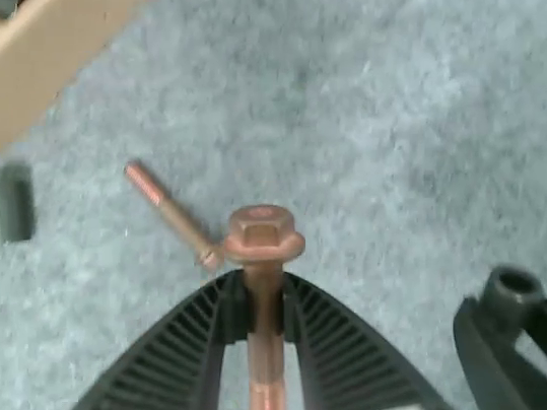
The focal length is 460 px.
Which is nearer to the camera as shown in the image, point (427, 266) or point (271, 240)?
point (271, 240)

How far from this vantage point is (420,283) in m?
0.274

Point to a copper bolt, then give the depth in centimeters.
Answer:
(263, 238), 11.6 centimeters

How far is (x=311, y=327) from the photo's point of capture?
0.100 m

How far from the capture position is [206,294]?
11.7 centimetres

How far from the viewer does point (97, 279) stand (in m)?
0.261

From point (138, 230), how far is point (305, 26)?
0.152 meters

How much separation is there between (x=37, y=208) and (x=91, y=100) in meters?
0.067

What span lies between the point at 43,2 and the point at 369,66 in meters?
0.170

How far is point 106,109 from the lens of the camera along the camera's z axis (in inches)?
10.26

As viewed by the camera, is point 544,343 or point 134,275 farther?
point 134,275

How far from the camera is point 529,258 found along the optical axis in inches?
10.95

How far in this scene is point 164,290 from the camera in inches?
10.36

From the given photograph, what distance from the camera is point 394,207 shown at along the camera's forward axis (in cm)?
27.2

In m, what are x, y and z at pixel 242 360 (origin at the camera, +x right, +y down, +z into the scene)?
(-0.018, 0.090, 0.267)

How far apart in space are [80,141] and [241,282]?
18.0 centimetres

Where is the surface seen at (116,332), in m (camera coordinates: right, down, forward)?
(-0.088, 0.072, 0.262)

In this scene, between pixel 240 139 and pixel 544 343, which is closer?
pixel 544 343
